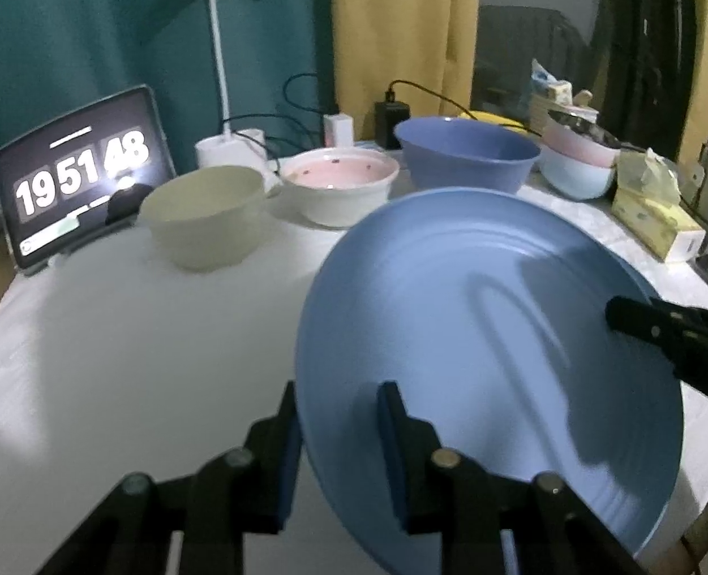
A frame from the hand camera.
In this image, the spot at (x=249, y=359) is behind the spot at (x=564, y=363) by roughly 3.2 inches.
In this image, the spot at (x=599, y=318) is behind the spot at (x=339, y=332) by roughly 1.0 inches.
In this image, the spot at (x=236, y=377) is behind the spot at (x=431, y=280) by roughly 1.9 inches.
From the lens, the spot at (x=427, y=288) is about 6.4 inches away.
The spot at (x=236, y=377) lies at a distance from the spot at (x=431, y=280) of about 5.5 inches.
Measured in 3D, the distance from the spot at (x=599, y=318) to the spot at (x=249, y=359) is 8.7 inches.
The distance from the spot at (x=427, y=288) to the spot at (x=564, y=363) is 3.1 inches.
